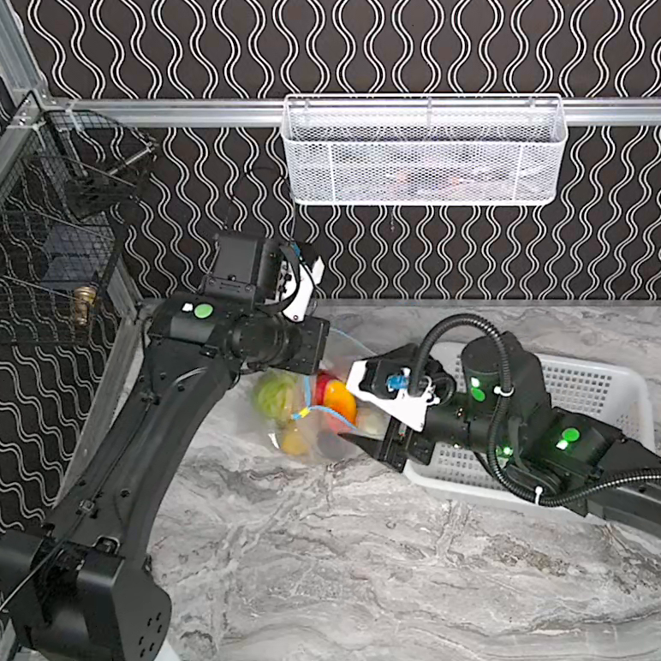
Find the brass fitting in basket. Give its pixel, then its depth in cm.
(83, 295), 82.9 cm
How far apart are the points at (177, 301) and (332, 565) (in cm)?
49.6
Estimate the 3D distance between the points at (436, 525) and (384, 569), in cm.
10.1
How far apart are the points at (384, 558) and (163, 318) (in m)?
0.514
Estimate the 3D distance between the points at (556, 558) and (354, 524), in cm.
29.5
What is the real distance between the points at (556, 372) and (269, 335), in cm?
53.0
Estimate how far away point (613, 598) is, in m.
0.881
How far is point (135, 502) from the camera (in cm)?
46.5
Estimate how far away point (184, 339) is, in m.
0.538
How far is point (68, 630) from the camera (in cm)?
45.9
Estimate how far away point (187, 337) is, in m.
0.539
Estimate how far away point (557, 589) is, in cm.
88.9
